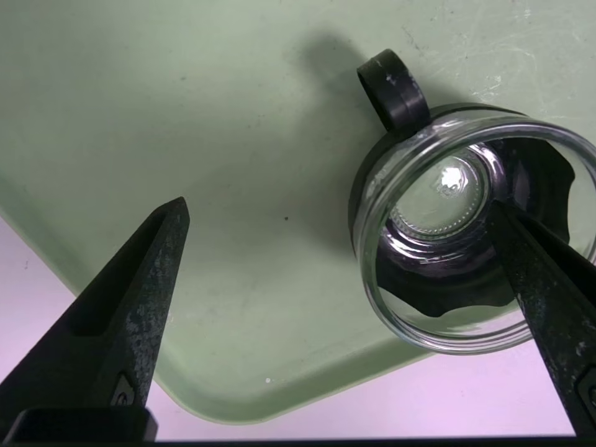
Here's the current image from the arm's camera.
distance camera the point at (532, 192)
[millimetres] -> Close to 140 millimetres.
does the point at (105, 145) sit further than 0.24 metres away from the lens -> No
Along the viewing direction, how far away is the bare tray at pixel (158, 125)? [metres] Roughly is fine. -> It's roughly 0.15 metres from the lens.
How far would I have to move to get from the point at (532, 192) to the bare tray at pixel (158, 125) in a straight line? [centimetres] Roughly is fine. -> Straight line: 14 centimetres.
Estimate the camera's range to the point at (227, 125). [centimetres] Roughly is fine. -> 15 centimetres, roughly.
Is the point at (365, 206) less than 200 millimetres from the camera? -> Yes
